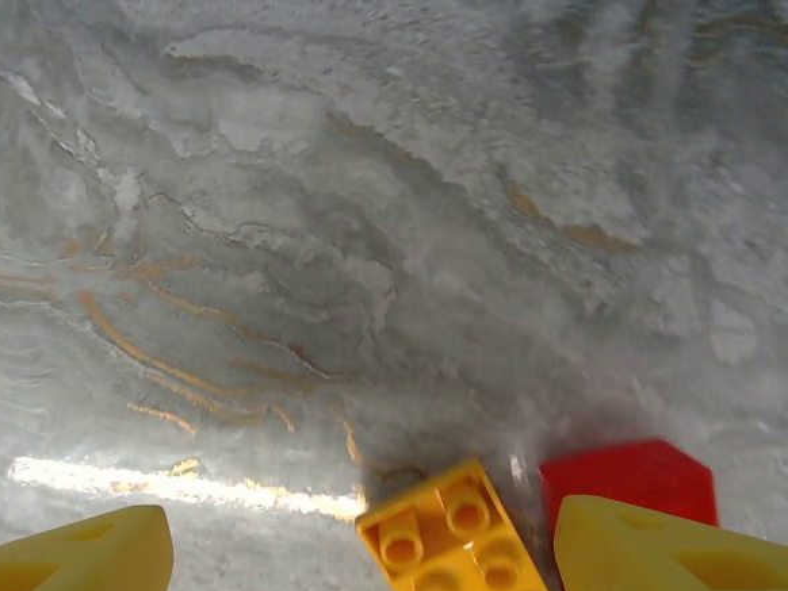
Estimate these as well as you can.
**When the wrist drifts right in the image from above the yellow brick near 455,555, is it going away from or toward the red brick near 632,480?**
Toward.

**Which direction, right or left as seen by the camera, moves the red brick near 632,480 horizontally farther from the yellow brick near 455,555?**
Right.

